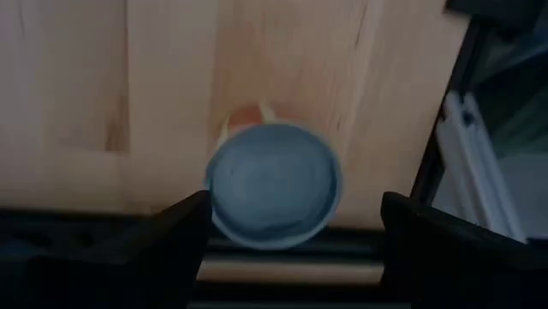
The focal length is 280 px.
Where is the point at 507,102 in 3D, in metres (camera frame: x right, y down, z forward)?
(0.172, -0.041, 0.204)

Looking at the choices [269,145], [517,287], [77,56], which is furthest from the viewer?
[77,56]

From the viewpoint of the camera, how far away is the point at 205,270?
22.0 centimetres

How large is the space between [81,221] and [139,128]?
0.234 feet

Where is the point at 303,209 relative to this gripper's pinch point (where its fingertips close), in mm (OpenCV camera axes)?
(5, 9, 39)

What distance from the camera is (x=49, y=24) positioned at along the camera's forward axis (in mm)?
147

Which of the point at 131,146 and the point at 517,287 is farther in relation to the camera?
the point at 131,146

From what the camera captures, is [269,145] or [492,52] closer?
[269,145]

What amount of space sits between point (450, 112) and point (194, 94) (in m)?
0.170

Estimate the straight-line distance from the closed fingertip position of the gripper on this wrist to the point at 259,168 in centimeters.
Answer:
3.7

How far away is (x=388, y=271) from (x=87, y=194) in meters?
0.242

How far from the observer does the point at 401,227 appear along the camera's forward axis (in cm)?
9.3

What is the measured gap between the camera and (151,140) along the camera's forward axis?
0.179 m

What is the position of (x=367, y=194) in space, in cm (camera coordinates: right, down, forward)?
(7.3, 2.9, 22.0)

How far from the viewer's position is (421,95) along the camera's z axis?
0.195m

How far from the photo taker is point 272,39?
167 mm

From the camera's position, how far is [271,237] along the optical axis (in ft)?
0.494

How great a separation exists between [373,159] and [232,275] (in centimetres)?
14.5

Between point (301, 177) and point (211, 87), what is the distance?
81 mm

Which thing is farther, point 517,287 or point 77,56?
point 77,56

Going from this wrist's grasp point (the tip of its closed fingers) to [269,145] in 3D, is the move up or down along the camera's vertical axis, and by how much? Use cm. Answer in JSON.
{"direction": "up", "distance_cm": 2.5}

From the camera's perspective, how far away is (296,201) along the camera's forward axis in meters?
0.147

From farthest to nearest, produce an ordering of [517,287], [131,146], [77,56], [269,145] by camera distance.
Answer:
[131,146]
[77,56]
[269,145]
[517,287]

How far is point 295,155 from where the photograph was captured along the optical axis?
0.454ft

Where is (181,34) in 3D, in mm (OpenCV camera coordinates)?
(-54, -70, 159)

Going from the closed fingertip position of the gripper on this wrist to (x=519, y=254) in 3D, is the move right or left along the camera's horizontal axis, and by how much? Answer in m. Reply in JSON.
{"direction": "right", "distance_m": 0.043}

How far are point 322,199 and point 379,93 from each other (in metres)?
0.091
